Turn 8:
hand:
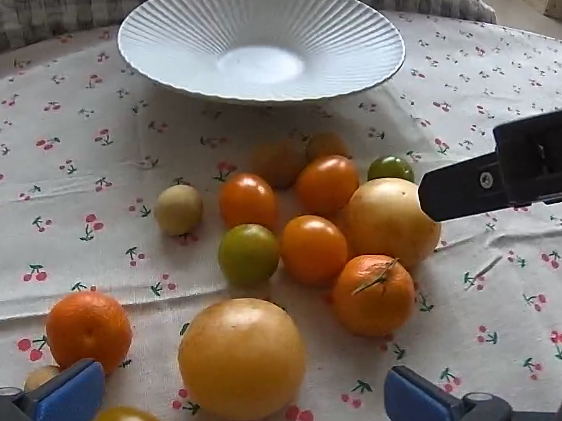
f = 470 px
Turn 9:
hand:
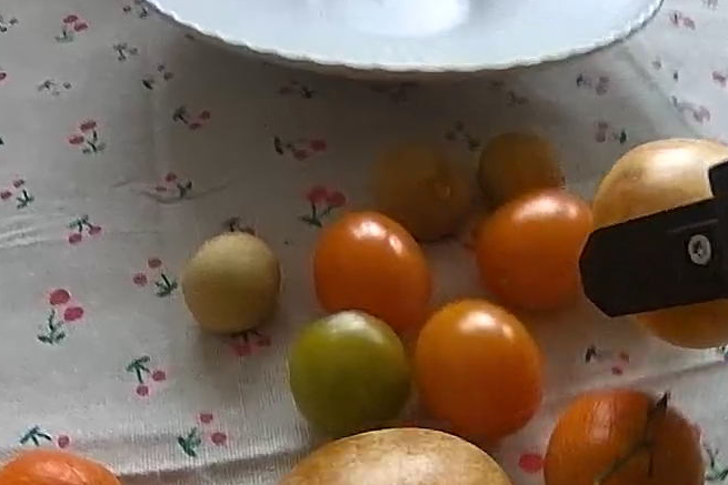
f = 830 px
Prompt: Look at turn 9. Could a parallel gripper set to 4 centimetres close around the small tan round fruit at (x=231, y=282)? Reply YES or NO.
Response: YES

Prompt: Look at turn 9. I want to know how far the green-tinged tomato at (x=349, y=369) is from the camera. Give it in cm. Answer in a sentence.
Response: The image puts the green-tinged tomato at (x=349, y=369) at a depth of 19.4 centimetres.

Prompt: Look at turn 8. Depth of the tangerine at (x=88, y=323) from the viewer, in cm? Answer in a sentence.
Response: Relative to the camera, the tangerine at (x=88, y=323) sits at a depth of 18.3 centimetres.

